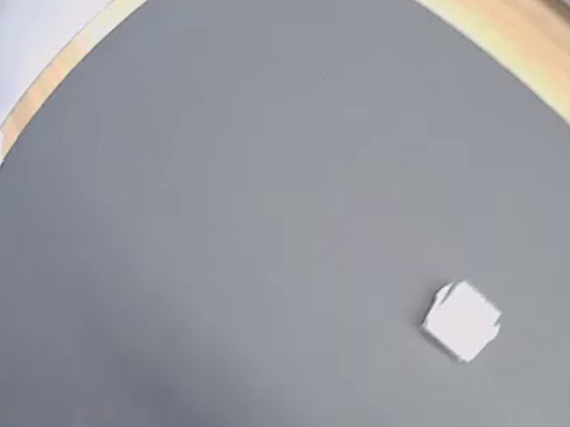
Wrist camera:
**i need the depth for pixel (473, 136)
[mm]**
Roughly 214 millimeters.

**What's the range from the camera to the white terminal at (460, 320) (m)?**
Roughly 0.182 meters.

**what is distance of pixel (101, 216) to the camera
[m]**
Roughly 0.209 meters.

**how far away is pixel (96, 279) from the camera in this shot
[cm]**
Roughly 20.1 centimeters.

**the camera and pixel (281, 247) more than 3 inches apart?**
Yes.

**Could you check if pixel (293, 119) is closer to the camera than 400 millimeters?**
Yes.

